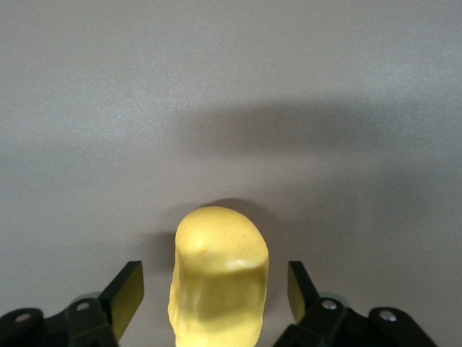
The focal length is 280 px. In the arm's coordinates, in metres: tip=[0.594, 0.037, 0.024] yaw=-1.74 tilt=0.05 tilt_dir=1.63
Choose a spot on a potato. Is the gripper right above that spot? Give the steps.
Potato: at (217, 275)
Where the gripper would land: (215, 282)
Gap right in the image ≈ 0.004 m
Gap up in the image ≈ 0.019 m
Image right, in the arm's axes = (cos(yaw), sin(yaw)) = (cos(-1.74), sin(-1.74)) = (-0.168, -0.986)
Image up, in the arm's axes = (-sin(yaw), cos(yaw)) = (0.986, -0.168)
Move = gap right · image right + gap up · image up = 0.004 · (-0.168, -0.986) + 0.019 · (0.986, -0.168) = (0.018, -0.007) m
Target = tip + move = (0.594, 0.037) + (0.018, -0.007) = (0.612, 0.030) m
Distance to move = √(0.018² + (-0.007)²) = 0.019 m
Lined up (within 0.02 m)? 0.019 < 0.02, so yes
